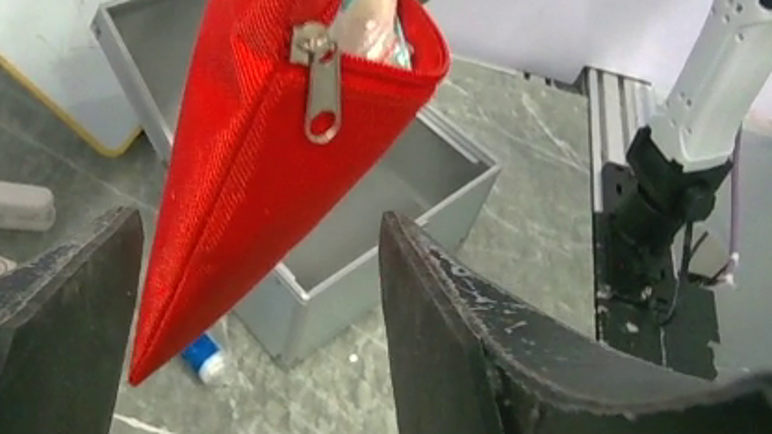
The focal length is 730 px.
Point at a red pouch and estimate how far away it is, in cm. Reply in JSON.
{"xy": [258, 173], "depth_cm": 17.4}
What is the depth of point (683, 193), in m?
0.691
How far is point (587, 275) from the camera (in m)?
0.753
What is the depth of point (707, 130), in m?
0.643
